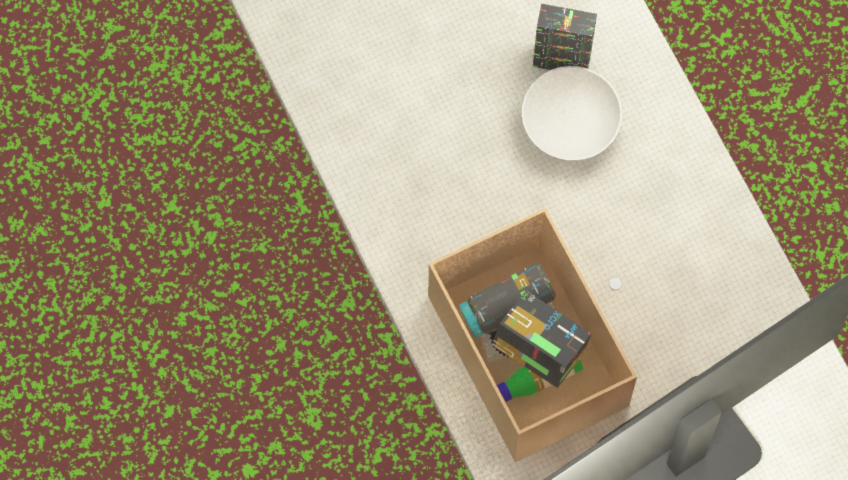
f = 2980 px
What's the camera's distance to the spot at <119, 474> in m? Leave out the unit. 5.57
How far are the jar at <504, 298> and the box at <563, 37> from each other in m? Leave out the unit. 0.43
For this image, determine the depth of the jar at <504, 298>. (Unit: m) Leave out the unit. 4.56
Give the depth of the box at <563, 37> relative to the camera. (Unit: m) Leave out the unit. 4.67
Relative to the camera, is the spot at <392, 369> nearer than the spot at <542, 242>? no
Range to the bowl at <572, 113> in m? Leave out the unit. 4.79
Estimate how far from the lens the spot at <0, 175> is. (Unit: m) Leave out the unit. 5.75
